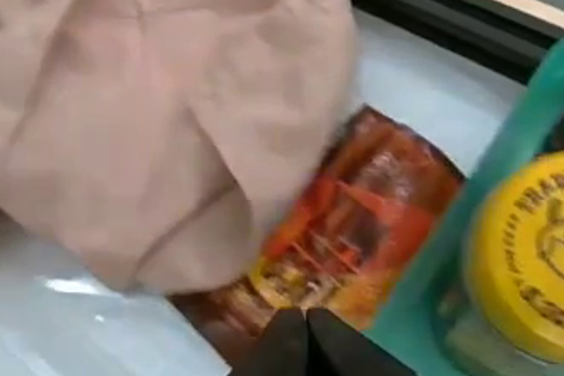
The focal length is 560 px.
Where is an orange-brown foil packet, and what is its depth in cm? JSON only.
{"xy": [335, 233], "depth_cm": 23.7}
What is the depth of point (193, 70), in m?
0.282
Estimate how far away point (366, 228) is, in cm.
23.2
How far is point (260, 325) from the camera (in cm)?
24.0
